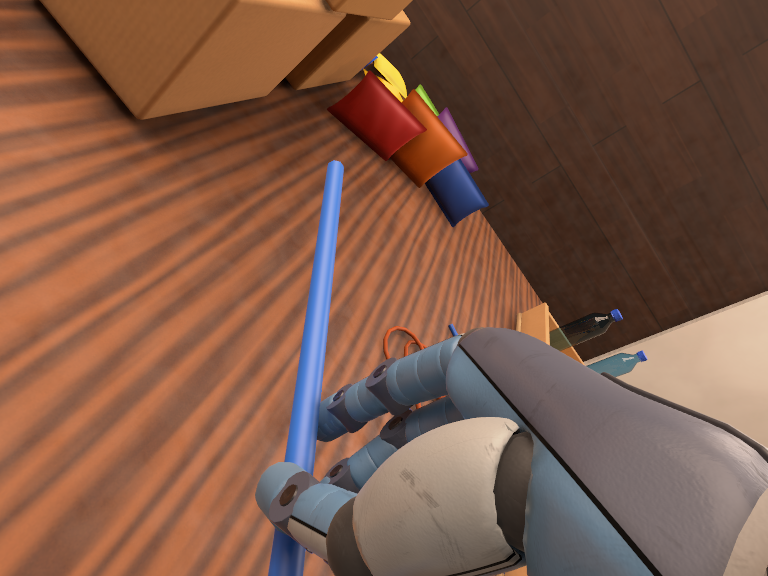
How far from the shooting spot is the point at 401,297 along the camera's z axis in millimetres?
982

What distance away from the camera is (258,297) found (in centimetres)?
65.6

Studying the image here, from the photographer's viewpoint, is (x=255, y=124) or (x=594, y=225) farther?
(x=594, y=225)

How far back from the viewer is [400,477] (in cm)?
8.4

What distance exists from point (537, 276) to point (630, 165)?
58.2 cm

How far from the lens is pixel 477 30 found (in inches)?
69.81

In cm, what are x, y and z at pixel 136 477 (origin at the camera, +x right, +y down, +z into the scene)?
(-22.4, 17.2, 42.9)

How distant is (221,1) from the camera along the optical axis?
51.4cm

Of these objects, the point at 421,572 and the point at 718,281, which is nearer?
the point at 421,572

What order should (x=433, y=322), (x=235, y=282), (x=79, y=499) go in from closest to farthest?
(x=79, y=499)
(x=235, y=282)
(x=433, y=322)

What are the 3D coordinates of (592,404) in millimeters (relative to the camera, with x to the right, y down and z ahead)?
(32, 18, 73)

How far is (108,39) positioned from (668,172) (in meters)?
1.883

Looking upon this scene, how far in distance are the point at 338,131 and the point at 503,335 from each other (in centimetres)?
108.5

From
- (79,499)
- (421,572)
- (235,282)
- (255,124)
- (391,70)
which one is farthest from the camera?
(391,70)

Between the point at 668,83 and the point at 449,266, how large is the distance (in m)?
1.142

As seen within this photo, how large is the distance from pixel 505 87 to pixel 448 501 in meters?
1.987

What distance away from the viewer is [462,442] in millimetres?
80

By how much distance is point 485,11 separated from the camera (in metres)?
1.739

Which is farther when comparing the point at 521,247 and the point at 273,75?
the point at 521,247

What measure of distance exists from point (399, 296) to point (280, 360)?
0.392 metres

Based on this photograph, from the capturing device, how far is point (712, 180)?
1.774 metres

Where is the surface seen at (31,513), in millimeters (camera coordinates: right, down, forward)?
(-268, 171, 360)

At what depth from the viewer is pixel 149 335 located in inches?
19.78
